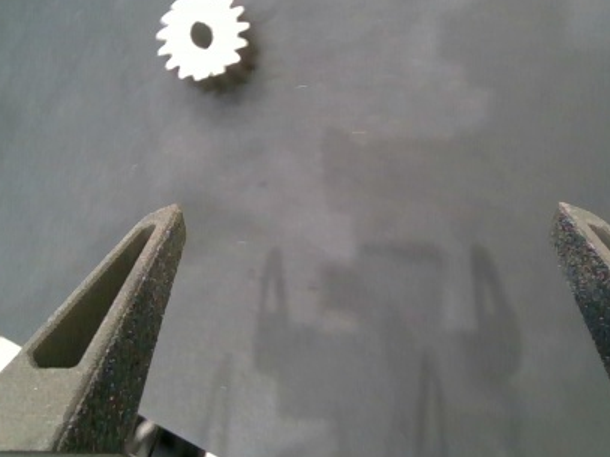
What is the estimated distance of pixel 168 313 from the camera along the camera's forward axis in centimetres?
25.9

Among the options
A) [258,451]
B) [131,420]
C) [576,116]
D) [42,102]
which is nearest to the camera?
[131,420]

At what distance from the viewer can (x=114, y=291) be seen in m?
0.098

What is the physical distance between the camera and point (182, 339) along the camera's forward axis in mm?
258

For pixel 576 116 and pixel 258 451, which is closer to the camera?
pixel 576 116

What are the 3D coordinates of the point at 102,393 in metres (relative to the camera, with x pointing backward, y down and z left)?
(-0.078, 0.026, 0.032)

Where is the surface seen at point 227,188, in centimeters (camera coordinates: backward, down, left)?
(-25.5, -2.1, 4.0)

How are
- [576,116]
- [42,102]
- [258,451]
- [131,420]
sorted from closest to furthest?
[131,420] → [576,116] → [258,451] → [42,102]

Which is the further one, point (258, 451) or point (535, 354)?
point (258, 451)

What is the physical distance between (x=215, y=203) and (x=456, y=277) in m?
0.128

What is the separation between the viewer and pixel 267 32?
253 mm

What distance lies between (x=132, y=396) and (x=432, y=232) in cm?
17.6

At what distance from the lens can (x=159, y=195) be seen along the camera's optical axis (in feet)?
0.857

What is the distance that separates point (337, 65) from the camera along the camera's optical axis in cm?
24.6

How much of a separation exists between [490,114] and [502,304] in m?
0.092

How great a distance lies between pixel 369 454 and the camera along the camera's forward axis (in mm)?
239

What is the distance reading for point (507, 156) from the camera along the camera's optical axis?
231 mm

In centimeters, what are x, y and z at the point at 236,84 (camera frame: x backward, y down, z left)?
(-25.5, -7.4, 3.5)

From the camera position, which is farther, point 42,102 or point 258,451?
point 42,102

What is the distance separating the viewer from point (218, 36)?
234 mm

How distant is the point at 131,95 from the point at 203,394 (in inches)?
6.44

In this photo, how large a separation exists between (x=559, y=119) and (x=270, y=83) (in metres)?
0.142

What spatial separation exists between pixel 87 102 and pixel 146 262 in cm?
20.3
